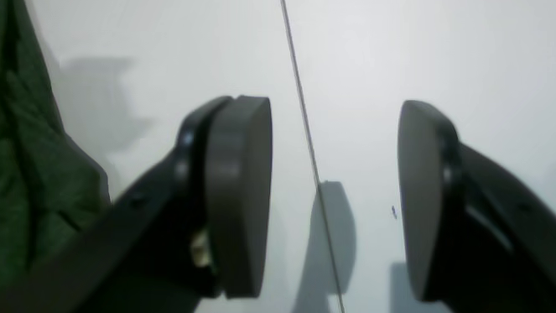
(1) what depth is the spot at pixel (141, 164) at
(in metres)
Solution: 0.217 metres from the camera.
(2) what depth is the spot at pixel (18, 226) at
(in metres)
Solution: 0.211 metres from the camera.
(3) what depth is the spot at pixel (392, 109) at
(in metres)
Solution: 0.191 metres from the camera.
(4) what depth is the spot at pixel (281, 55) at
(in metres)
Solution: 0.202 metres from the camera.
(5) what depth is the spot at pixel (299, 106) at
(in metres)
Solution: 0.200 metres from the camera.
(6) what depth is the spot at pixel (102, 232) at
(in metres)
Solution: 0.078 metres from the camera.
